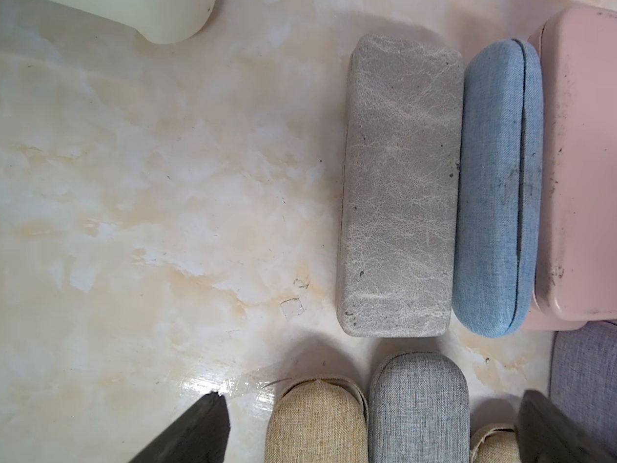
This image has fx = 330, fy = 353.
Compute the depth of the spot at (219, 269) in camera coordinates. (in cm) 20.8 cm.
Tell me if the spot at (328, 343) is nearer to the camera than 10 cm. No.
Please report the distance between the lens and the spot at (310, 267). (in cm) 20.9 cm.
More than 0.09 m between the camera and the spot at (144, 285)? Yes.
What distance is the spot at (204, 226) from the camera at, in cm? 20.7 cm.
